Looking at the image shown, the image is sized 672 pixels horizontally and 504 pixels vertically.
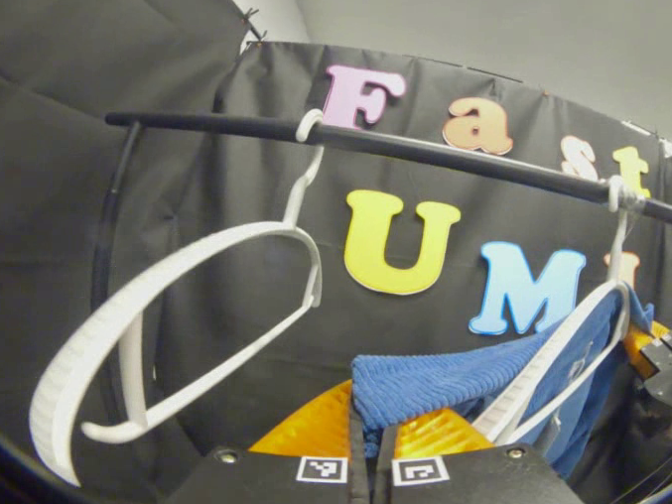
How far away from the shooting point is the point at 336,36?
2.204m

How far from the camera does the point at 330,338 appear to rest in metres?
0.844

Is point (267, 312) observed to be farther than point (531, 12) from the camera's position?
No

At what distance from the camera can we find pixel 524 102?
0.890m

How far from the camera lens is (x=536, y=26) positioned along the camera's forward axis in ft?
4.296

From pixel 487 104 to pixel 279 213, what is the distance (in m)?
0.830

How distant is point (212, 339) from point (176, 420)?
1.320 ft

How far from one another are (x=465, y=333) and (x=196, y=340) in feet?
2.527

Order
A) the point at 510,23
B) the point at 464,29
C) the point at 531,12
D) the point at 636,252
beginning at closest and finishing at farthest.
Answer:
1. the point at 636,252
2. the point at 531,12
3. the point at 510,23
4. the point at 464,29

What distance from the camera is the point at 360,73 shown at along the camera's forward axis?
93.3cm

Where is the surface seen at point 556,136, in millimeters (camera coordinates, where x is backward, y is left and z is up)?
(-868, -794, 458)

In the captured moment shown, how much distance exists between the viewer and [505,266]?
0.855 metres

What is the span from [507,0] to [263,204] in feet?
6.957

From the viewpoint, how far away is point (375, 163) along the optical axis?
936mm

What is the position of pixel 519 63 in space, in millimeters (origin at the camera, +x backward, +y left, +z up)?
(-1855, -1511, 1765)

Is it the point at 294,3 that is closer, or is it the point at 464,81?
the point at 464,81

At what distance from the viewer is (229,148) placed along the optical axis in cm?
88.0
